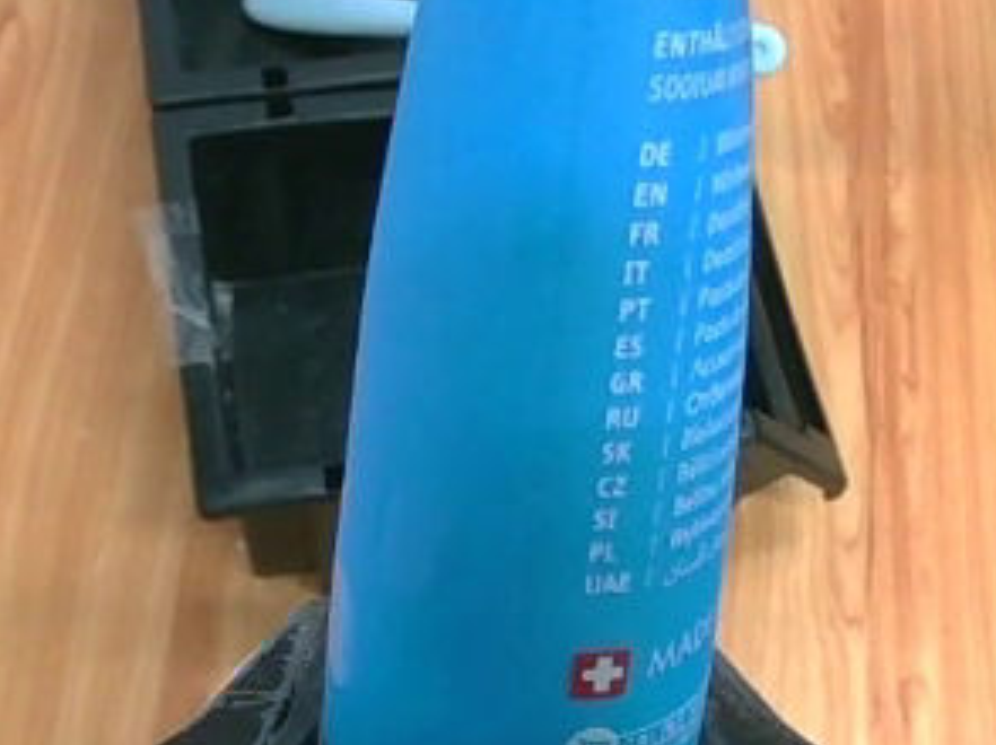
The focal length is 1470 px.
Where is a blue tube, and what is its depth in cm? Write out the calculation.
Position in the image: (553, 330)
Endpoints: (353, 430), (733, 473)
Span in pixels = √((733 - 353)² + (473 - 430)²) = 382 px
Real span ≈ 2.3 cm
Depth = focal length × real span / span in pixels = 1470 × 2.3 / 382 = 8.9 cm
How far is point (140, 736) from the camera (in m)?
0.407
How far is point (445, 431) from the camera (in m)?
0.085
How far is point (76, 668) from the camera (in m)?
0.413
